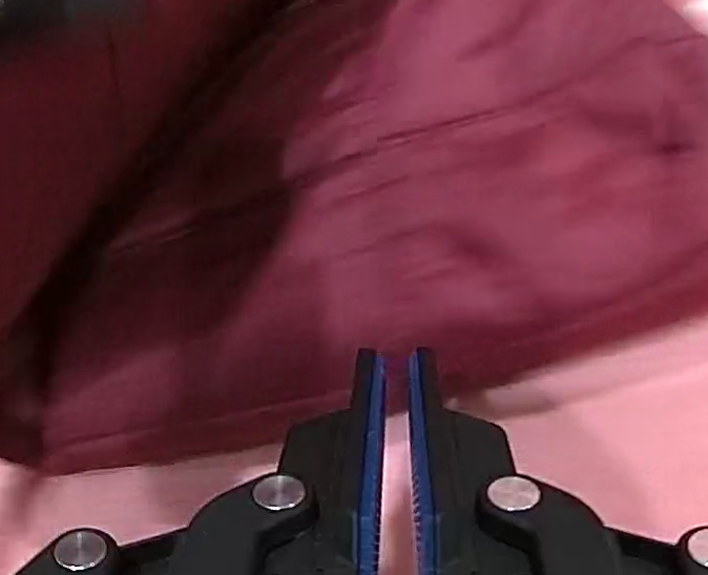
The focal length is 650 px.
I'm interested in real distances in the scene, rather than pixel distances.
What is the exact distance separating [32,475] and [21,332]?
5.2 cm

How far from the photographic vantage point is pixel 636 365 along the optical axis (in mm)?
138

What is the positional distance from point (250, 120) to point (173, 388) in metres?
0.093

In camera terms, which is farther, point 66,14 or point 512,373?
point 512,373

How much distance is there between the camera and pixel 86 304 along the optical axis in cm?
20.4

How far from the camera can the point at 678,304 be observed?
13.8 cm

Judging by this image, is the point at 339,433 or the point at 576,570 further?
the point at 339,433

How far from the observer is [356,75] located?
0.201 meters

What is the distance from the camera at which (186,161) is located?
8.41 inches

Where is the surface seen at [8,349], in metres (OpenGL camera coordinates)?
(-0.112, -0.023, -0.189)

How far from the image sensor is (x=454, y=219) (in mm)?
160

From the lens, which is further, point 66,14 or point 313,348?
point 313,348

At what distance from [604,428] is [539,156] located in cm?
7.1

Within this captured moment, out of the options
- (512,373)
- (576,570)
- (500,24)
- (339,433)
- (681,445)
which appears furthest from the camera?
(500,24)

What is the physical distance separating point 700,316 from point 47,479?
0.204 m

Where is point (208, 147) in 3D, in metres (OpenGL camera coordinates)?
(-0.050, 0.046, -0.212)

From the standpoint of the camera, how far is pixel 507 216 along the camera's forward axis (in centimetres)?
15.4

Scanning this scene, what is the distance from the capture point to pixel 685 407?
128mm

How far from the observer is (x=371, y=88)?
195mm

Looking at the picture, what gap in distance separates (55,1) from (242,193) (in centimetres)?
10.0

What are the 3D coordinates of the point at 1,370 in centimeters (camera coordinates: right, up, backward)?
(-11.4, -3.0, -18.7)

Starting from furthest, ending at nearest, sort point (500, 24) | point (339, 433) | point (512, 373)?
point (500, 24)
point (512, 373)
point (339, 433)

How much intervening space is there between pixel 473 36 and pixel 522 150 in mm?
50
